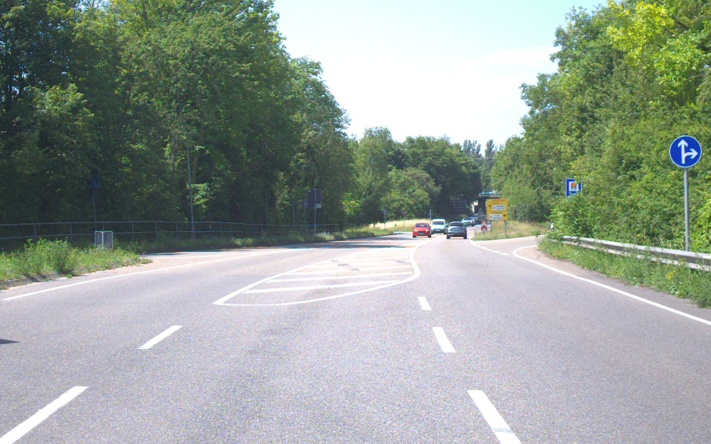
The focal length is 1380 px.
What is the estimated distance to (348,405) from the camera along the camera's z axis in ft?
34.0

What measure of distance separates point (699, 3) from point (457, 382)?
78.6 feet

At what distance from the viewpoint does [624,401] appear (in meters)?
10.7

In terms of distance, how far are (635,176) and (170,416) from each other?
1207 inches

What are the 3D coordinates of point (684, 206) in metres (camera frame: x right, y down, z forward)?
(7.67, -0.37, 32.17)

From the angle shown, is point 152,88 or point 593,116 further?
point 152,88

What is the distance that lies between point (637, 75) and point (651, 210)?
13.2 m

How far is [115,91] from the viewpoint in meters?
60.0

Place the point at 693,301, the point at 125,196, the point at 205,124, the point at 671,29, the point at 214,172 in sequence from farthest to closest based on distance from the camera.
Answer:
the point at 214,172, the point at 205,124, the point at 125,196, the point at 671,29, the point at 693,301

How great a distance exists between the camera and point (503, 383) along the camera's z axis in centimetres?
1171

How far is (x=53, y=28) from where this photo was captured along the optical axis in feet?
193

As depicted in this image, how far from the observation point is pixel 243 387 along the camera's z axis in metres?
11.4

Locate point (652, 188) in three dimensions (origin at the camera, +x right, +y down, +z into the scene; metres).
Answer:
(8.02, -0.89, 37.30)

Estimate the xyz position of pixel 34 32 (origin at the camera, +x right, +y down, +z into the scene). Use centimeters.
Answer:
(-1419, -831, 6063)

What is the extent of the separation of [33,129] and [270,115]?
2232 centimetres

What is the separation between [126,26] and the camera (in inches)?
2341

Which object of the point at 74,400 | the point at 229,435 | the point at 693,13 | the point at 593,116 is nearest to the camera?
the point at 229,435

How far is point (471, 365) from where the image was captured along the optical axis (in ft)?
43.0

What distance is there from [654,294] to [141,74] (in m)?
47.6

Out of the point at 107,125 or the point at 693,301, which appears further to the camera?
the point at 107,125

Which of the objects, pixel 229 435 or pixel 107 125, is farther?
pixel 107 125

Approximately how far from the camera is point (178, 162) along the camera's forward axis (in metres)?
66.1

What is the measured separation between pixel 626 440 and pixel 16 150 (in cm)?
4703
